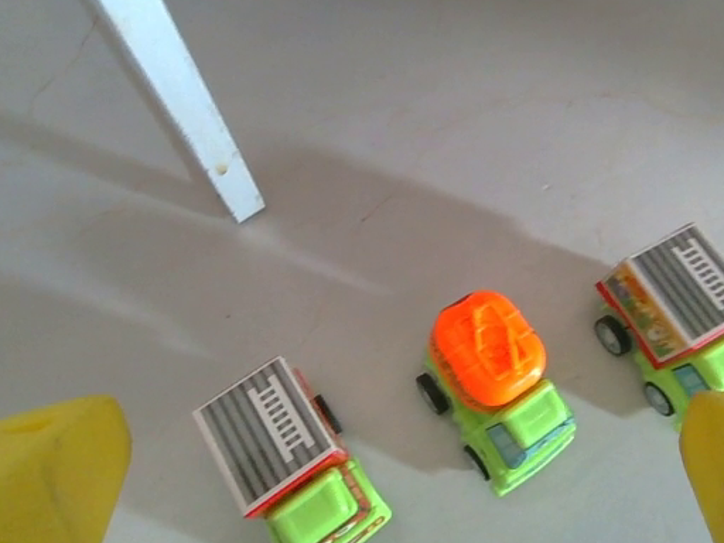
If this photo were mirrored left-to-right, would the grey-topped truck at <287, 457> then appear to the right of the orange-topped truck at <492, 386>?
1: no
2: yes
2
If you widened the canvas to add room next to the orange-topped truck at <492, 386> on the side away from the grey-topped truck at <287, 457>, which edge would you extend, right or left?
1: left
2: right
2
